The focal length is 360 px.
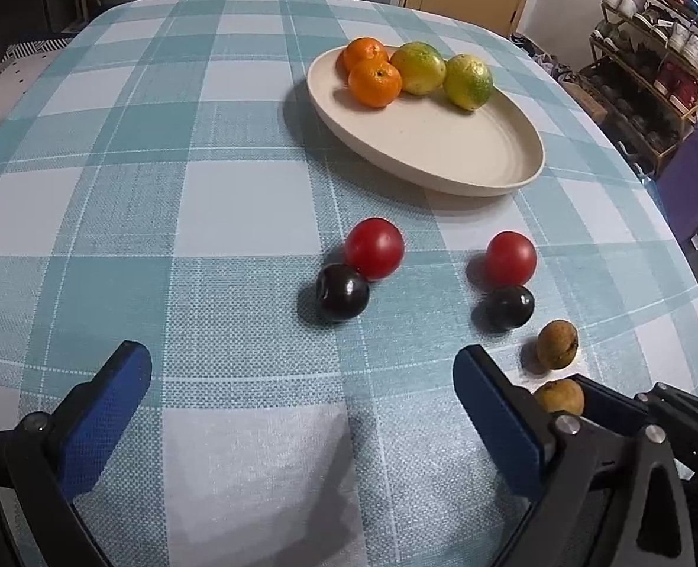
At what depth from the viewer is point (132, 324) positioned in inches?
6.30

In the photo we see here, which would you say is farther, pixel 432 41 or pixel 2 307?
pixel 432 41

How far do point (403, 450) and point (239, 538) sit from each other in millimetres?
85

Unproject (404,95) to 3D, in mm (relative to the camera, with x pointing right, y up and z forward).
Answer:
(58, 178, 315)

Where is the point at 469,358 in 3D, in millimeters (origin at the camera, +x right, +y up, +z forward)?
(41, -26, 116)

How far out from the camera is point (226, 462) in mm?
140

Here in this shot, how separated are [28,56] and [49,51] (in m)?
0.145

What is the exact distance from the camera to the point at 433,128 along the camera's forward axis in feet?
0.970

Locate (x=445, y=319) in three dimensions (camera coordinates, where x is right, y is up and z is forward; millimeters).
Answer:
(55, -21, 203)

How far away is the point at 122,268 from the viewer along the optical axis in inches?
6.80

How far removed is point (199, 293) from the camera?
178 millimetres

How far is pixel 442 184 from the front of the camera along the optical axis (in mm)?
225

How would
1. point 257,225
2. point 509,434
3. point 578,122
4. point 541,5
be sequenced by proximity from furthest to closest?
point 541,5 → point 578,122 → point 257,225 → point 509,434

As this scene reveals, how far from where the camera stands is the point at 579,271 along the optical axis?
0.251 m

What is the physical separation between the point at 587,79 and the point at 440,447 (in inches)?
85.81

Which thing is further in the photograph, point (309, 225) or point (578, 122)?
point (578, 122)

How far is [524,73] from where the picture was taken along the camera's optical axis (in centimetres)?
46.5

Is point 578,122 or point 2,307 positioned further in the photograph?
point 578,122

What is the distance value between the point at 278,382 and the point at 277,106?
22.6cm

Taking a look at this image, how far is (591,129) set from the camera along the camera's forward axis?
1.368ft

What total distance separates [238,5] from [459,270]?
49.8 cm

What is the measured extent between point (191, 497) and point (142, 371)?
0.071 m

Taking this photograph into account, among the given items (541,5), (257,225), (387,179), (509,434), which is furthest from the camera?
(541,5)
